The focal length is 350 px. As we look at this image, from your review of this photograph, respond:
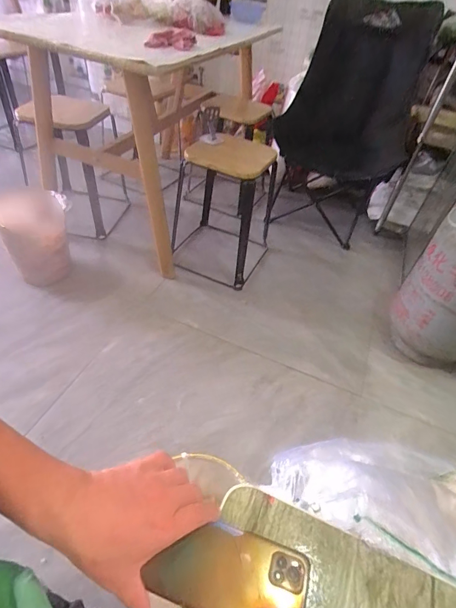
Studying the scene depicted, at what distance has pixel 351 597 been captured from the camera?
0.348 metres

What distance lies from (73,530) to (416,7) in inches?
76.55

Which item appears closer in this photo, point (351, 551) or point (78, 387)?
point (351, 551)

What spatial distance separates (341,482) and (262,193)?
1.707 m

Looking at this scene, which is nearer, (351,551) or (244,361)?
(351,551)

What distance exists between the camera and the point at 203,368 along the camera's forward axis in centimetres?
112.3

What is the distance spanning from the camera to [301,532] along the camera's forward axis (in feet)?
1.256

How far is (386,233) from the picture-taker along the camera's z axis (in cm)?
175.8

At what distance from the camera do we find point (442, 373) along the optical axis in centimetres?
119.9

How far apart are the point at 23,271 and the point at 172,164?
1142 millimetres

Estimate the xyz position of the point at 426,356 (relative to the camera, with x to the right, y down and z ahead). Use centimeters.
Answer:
(66.1, 17.4, 117.2)

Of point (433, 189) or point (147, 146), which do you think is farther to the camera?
point (433, 189)

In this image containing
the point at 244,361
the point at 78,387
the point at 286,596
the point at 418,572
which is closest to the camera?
the point at 286,596

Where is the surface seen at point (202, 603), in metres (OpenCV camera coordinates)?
(-0.024, 0.279, 0.328)

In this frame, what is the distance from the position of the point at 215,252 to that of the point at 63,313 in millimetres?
705

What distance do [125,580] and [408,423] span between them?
96.4 cm

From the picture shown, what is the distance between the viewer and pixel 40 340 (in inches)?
44.72

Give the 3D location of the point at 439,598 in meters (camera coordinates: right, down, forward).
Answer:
(0.212, 0.297, 0.355)

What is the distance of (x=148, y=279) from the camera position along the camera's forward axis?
1.382 m

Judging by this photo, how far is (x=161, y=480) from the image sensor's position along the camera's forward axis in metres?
0.354

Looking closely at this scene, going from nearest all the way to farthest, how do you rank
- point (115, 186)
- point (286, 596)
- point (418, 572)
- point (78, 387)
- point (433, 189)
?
point (286, 596), point (418, 572), point (78, 387), point (433, 189), point (115, 186)

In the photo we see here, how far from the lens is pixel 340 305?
54.47 inches

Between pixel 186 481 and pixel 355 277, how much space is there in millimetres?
1308
